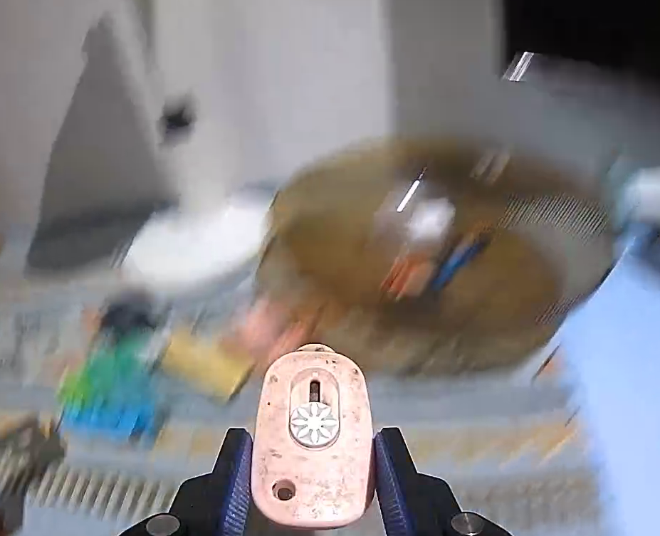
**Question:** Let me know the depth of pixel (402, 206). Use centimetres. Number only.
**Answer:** 38.0

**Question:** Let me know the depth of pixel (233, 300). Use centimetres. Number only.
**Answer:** 36.3

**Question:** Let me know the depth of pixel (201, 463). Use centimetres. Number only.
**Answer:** 23.5

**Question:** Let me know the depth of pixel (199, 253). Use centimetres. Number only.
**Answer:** 39.9

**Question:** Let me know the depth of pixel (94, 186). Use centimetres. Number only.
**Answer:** 52.1

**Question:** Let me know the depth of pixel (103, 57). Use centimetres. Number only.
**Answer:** 41.8

